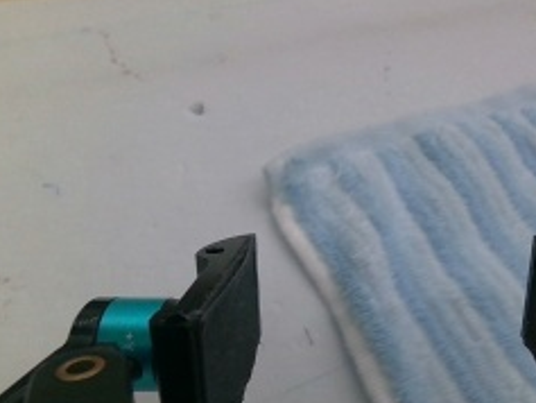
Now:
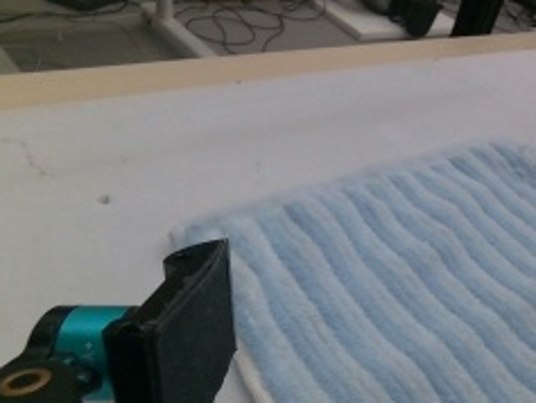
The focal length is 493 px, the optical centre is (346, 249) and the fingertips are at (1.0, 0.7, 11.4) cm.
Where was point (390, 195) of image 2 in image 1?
out of view
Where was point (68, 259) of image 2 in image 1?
[152, 184]
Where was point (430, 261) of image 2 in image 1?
out of view
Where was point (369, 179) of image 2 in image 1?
[528, 103]
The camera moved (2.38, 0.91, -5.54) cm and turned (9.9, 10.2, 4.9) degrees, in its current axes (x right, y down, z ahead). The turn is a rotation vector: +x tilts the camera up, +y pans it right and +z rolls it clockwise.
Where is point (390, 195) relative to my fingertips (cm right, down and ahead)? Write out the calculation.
Same point in image 1: out of view, so can't triangulate
Depth by eye ≈ 28.6 cm
Right of the camera = (x − centre x) × depth ÷ focal length = (390 − 346) × 28.6 ÷ 493 = 2.6 cm
Down from the camera = (y − centre y) × depth ÷ focal length = (195 − 249) × 28.6 ÷ 493 = -3.1 cm
From the fingertips = (right, down, depth) − fingertips = (2.6, -3.1, 28.6) − (1.0, 0.7, 11.4) = (1.6, -3.8, 17.2) cm
Between the fingers? no
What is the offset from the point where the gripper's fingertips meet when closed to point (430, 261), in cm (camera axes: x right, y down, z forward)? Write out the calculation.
Same point in image 1: out of view, so can't triangulate
Depth by eye ≈ 25.2 cm
Right of the camera = (x − centre x) × depth ÷ focal length = (430 − 346) × 25.2 ÷ 493 = 4.3 cm
Down from the camera = (y − centre y) × depth ÷ focal length = (261 − 249) × 25.2 ÷ 493 = 0.6 cm
From the fingertips = (right, down, depth) − fingertips = (4.3, 0.6, 25.2) − (1.0, 0.7, 11.4) = (3.3, -0.1, 13.8) cm
Between the fingers? no
